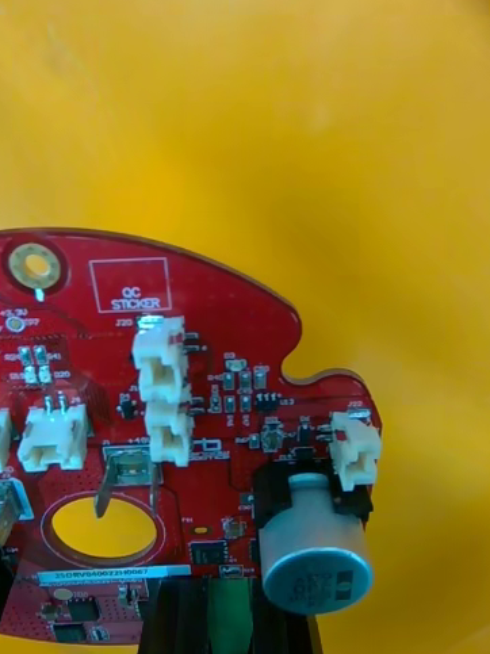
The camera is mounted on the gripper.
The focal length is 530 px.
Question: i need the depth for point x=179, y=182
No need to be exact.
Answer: 13 cm

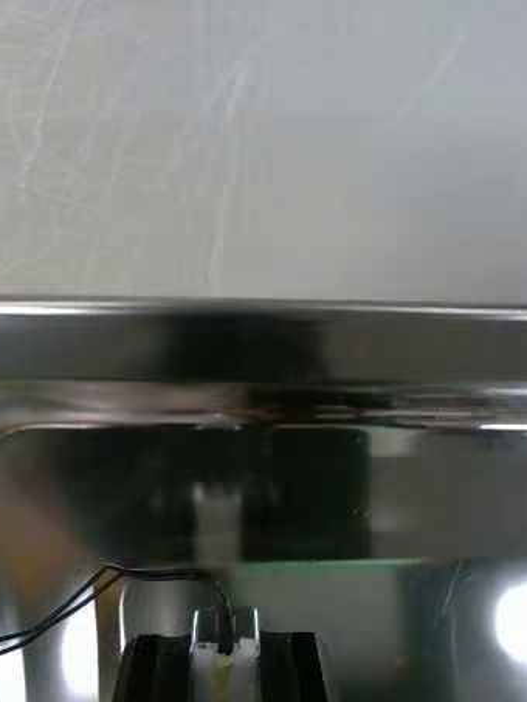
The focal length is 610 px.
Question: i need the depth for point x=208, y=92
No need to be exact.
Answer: 11 cm

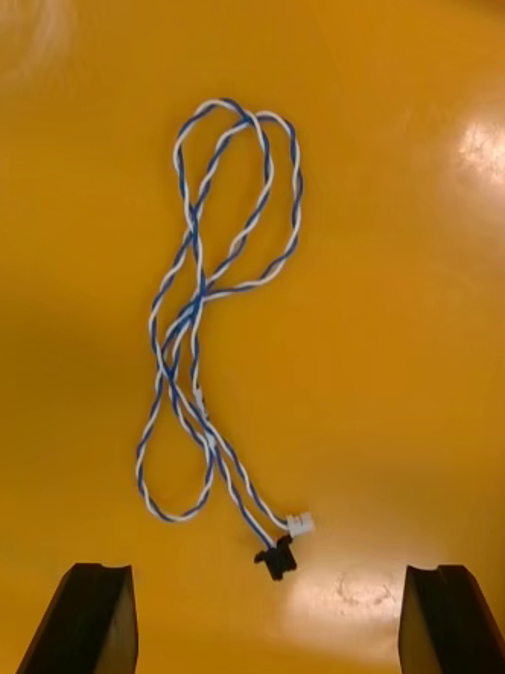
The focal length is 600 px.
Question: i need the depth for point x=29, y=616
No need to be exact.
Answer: 21 cm

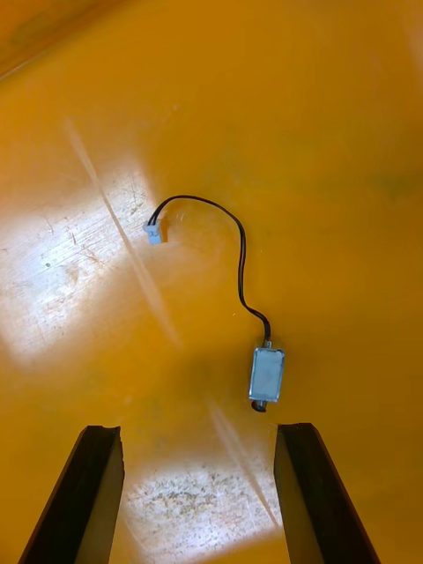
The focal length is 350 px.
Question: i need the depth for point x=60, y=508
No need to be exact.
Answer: 7 cm

